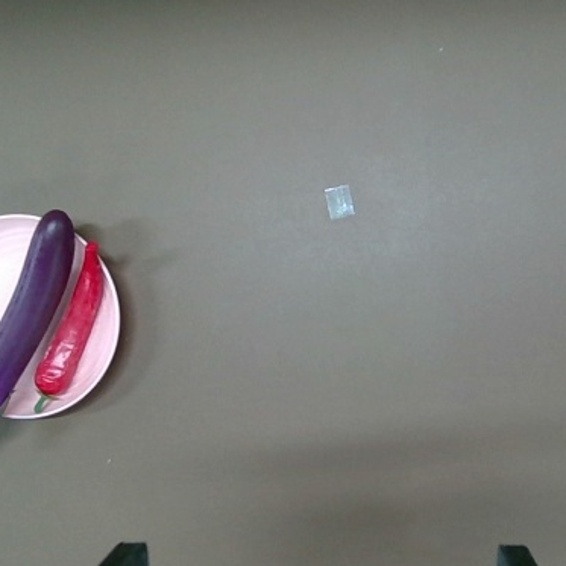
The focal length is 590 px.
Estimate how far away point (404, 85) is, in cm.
56.2
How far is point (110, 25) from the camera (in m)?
0.569
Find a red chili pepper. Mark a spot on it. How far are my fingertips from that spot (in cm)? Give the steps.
Where the fingertips would meet: at (325, 556), depth ≈ 16.4 cm
Red chili pepper: at (59, 364), depth ≈ 55.4 cm
Forward = object depth - fingertip depth = 55.4 - 16.4 = 39.0 cm
Right of the fingertips ≈ -27.7 cm
Down from the fingertips ≈ -3.3 cm
Straight-line distance = √(forward² + right² + down²) = √(39.0² + (-27.7)² + (-3.3)²) = 47.9 cm
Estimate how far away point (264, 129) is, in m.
0.569
